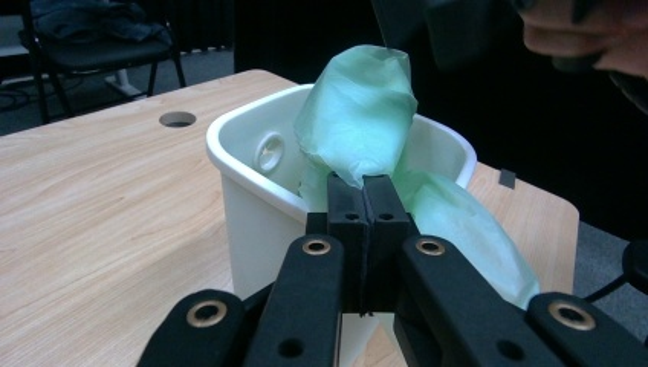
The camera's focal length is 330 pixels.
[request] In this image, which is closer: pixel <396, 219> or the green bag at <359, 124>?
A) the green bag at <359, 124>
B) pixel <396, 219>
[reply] B
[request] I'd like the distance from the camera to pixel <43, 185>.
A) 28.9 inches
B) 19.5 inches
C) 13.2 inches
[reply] C
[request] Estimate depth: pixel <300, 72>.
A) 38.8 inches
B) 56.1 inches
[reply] B
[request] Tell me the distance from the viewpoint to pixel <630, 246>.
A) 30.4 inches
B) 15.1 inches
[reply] B
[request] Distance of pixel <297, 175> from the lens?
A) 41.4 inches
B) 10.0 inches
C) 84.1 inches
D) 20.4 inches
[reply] B
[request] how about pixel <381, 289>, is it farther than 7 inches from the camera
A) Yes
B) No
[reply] B
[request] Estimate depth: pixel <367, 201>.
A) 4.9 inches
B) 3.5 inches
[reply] B
